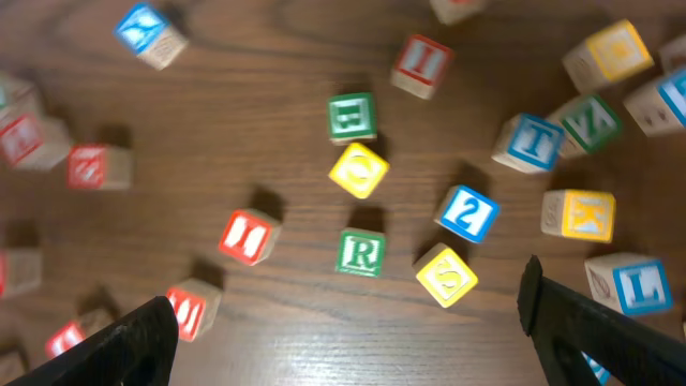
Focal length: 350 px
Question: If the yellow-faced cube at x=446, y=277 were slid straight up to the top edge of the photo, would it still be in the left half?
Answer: no

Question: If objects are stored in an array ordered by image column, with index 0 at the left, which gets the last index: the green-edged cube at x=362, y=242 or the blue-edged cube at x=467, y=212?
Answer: the blue-edged cube

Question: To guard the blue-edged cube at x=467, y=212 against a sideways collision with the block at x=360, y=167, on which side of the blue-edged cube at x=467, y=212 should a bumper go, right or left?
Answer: left

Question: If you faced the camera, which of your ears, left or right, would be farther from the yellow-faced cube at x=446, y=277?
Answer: right

